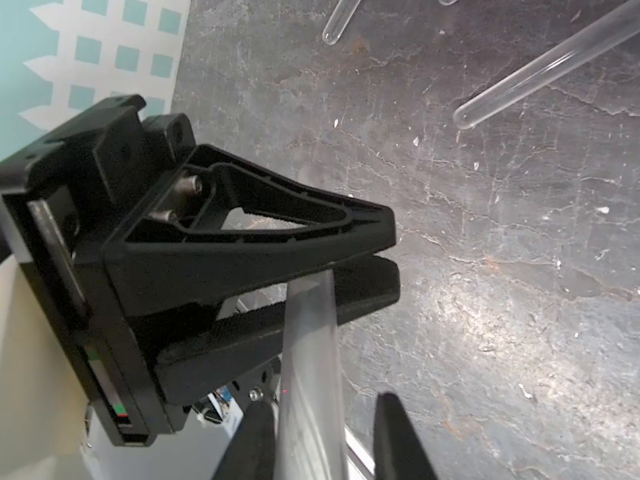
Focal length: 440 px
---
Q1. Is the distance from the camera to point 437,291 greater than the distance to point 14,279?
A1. Yep

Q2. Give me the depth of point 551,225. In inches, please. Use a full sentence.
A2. The picture puts point 551,225 at a depth of 10 inches.

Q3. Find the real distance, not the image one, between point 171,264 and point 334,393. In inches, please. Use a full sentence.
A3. Measured point to point, point 171,264 and point 334,393 are 2 inches apart.

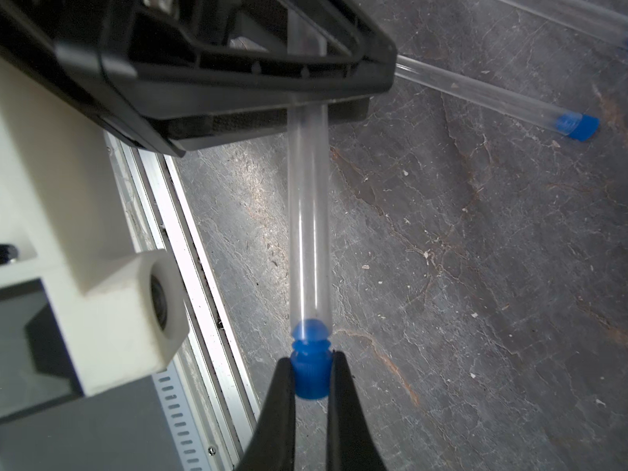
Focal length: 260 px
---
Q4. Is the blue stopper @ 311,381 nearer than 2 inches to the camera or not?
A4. Nope

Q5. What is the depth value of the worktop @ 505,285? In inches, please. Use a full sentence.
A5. The worktop @ 505,285 sits 9 inches from the camera.

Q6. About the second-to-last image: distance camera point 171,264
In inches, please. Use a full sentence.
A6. From where the picture was taken, point 171,264 is about 5 inches away.

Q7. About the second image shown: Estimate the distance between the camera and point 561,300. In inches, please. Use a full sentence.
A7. The distance from the camera to point 561,300 comes out to 9 inches.

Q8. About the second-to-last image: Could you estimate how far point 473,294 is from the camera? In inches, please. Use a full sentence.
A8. Seen from the camera, point 473,294 lies at a depth of 11 inches.

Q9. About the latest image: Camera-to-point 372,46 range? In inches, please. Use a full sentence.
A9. Seen from the camera, point 372,46 lies at a depth of 4 inches.

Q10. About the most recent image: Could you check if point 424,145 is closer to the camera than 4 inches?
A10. Nope

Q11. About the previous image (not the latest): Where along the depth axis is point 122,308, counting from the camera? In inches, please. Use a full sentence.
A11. The picture puts point 122,308 at a depth of 5 inches.

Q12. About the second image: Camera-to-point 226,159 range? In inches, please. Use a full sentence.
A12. Point 226,159 is at a depth of 11 inches.

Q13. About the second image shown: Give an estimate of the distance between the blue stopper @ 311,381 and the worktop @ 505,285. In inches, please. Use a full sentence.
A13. The blue stopper @ 311,381 and the worktop @ 505,285 sit about 9 inches from each other.

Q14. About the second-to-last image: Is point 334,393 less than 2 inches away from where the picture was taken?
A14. Nope

